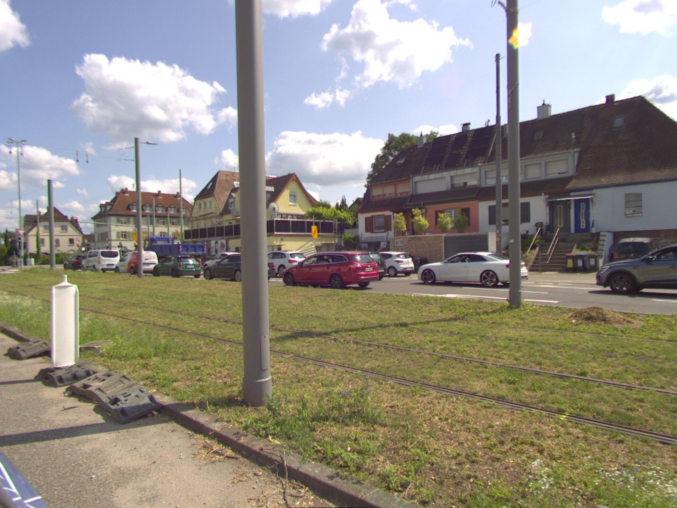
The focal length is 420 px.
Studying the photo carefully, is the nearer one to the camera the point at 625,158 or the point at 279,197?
the point at 625,158

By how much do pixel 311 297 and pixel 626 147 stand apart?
23.5 meters

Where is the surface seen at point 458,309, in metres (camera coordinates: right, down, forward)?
(3.03, 1.36, 10.70)

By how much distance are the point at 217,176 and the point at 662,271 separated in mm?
54346

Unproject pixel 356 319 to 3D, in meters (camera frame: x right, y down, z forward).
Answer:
(0.44, 1.54, 10.17)

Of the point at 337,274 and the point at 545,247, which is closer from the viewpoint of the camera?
the point at 337,274

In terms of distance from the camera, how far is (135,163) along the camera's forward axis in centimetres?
2631

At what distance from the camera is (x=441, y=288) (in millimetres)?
16796

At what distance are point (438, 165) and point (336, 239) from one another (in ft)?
38.4

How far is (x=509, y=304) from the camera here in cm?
1062

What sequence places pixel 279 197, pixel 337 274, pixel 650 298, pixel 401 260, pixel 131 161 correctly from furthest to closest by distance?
1. pixel 279 197
2. pixel 131 161
3. pixel 401 260
4. pixel 337 274
5. pixel 650 298

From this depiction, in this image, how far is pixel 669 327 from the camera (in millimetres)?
8141

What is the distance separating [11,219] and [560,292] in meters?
53.1

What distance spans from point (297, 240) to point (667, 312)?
31.8 meters

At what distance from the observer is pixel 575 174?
27.3 meters

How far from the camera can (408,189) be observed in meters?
35.7

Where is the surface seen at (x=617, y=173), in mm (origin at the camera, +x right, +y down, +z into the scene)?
(16780, -4691, 25598)

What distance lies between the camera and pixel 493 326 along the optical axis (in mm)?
8865

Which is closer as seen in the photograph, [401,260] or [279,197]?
[401,260]

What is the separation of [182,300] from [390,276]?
506 inches

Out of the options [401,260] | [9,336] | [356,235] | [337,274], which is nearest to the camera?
[9,336]

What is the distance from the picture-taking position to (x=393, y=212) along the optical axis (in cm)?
3482

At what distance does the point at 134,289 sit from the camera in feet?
66.6
